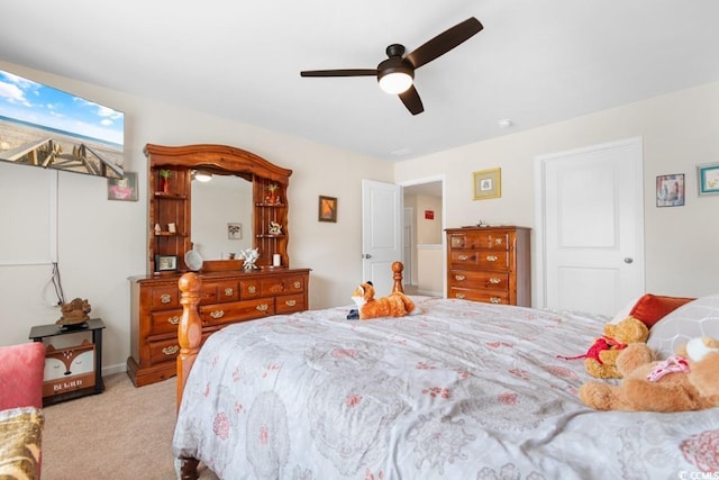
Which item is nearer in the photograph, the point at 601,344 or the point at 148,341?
the point at 601,344

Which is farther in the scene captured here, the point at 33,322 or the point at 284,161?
the point at 284,161

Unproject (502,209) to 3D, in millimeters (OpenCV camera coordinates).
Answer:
(1722, -365, 3918)

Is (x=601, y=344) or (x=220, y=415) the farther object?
(x=220, y=415)

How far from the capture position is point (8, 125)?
6.79 ft

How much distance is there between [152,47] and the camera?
2188 millimetres

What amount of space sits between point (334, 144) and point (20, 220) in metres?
3.08

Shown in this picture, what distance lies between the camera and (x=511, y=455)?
23.3 inches

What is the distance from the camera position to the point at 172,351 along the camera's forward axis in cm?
269

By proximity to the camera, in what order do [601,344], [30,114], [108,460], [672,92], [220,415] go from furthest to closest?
[672,92]
[30,114]
[108,460]
[220,415]
[601,344]

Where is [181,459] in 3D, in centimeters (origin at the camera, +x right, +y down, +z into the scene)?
(-77, 94, 140)

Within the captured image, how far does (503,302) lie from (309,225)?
7.91 feet

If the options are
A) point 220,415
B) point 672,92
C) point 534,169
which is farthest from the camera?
point 534,169

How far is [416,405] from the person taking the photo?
79 cm

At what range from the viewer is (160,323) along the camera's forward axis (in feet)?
8.61

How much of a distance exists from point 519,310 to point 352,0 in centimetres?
197

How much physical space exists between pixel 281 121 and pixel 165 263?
184cm

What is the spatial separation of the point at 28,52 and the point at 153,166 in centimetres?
102

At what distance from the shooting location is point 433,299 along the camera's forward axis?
7.50 ft

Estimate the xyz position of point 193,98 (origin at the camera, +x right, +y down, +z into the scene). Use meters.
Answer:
(-1.51, -1.29, 2.98)

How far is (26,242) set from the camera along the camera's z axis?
2463mm

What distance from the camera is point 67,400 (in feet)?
7.48

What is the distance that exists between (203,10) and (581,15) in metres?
2.16
